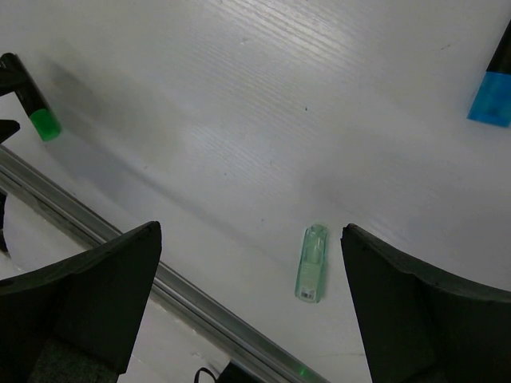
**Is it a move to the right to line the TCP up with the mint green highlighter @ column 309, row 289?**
Yes.

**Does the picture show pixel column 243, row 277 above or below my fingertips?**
Below.

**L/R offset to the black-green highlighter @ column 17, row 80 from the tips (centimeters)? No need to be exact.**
28 left

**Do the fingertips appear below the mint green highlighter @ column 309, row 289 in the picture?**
No.

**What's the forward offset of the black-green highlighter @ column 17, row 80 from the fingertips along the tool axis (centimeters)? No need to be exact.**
24

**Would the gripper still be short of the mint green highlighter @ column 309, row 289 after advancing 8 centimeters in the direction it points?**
No.

